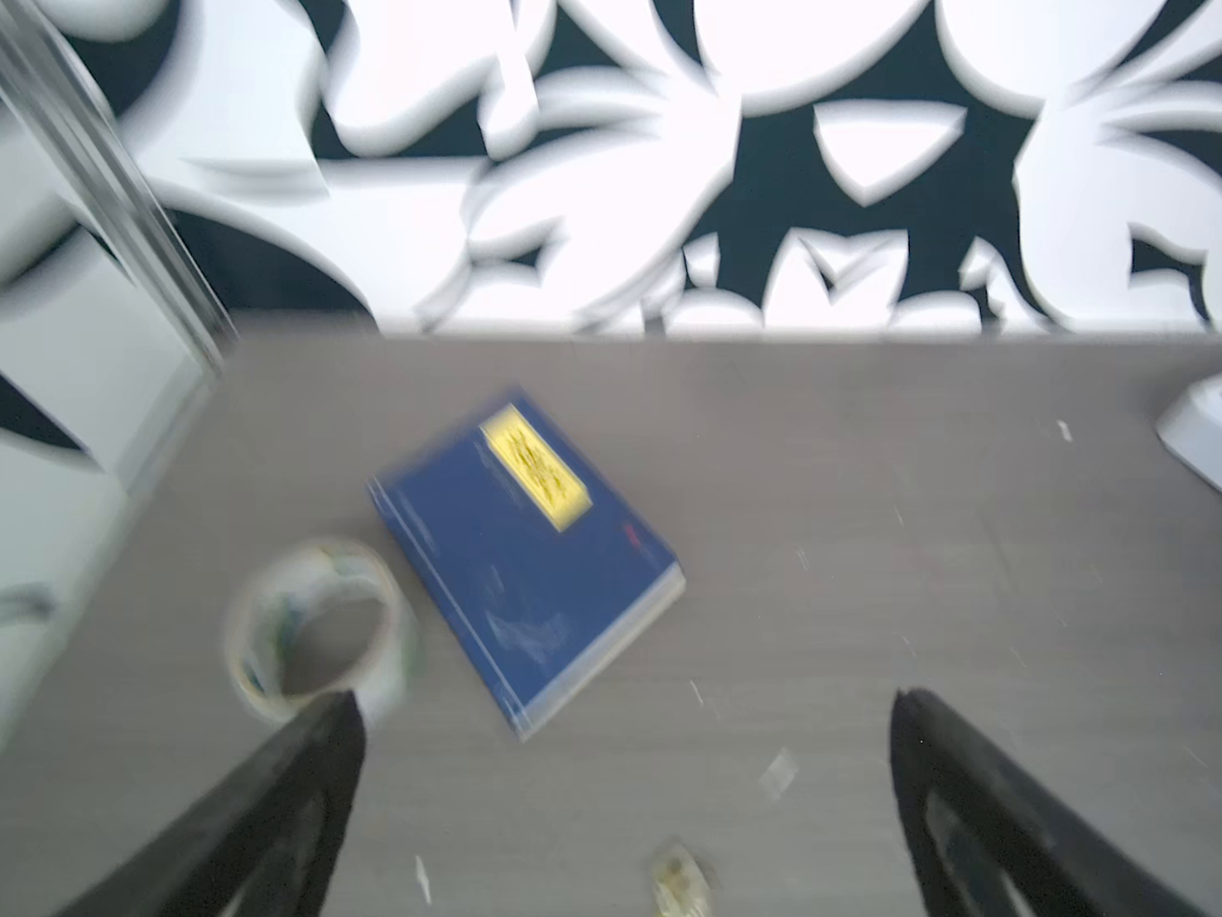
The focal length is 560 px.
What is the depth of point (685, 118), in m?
0.422
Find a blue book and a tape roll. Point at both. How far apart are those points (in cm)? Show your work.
Blue book: pixel (546, 571), depth: about 35.9 cm
Tape roll: pixel (331, 571), depth: about 33.0 cm
Difference in the image plane: about 12.5 cm
Depth difference = 35.9 - 33.0 = 2.9 cm
Straight-line distance = sqrt(difference in the image plane^2 + depth difference^2) = sqrt(12.5^2 + 2.9^2) = 12.8 cm
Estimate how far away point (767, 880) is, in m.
0.276
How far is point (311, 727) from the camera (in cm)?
8.3
